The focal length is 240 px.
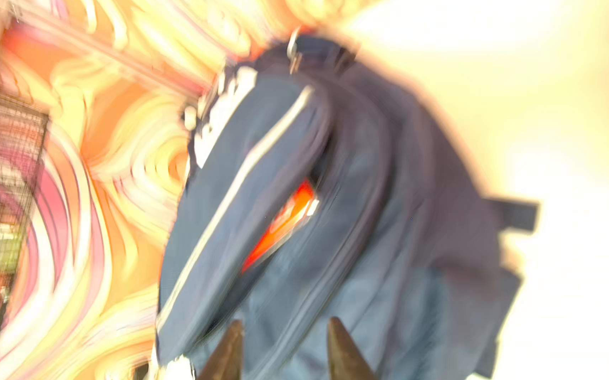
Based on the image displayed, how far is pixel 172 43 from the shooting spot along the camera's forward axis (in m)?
0.494

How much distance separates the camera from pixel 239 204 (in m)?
0.176

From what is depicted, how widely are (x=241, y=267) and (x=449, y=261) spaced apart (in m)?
0.145

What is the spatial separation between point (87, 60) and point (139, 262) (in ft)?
1.502

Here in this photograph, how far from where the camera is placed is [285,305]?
159mm

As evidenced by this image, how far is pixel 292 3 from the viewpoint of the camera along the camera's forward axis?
1.245 feet

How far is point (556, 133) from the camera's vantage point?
200 millimetres

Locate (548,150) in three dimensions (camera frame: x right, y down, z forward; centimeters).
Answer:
(18.7, -2.8, 20.0)

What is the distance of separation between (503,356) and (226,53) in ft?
1.940

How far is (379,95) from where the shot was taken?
21.2 cm

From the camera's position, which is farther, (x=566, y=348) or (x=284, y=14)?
(x=284, y=14)

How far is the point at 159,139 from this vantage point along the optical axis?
61.4 cm

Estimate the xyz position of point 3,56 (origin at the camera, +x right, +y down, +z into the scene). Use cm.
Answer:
(-56.9, -23.7, 40.9)

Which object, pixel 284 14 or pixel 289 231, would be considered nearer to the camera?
pixel 289 231

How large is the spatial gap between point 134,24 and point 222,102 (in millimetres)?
357

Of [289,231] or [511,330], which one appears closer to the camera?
[289,231]

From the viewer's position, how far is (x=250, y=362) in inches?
6.31

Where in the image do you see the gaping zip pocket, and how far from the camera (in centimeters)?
[282, 223], 16.9 centimeters
